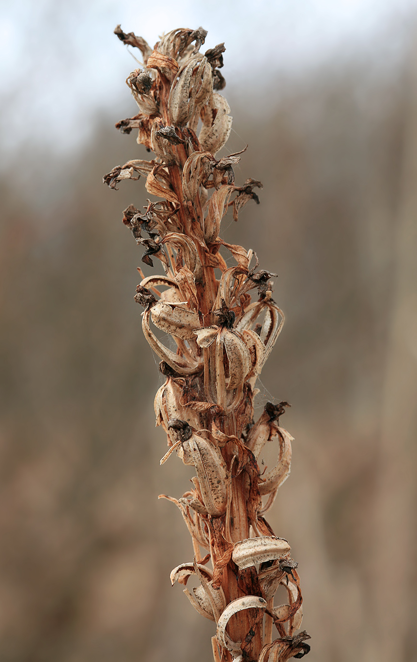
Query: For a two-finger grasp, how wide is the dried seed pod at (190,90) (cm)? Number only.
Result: 0.7
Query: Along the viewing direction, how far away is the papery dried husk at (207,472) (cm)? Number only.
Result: 9.9
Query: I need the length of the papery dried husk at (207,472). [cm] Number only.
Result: 1.4
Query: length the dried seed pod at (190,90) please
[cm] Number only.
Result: 1.4
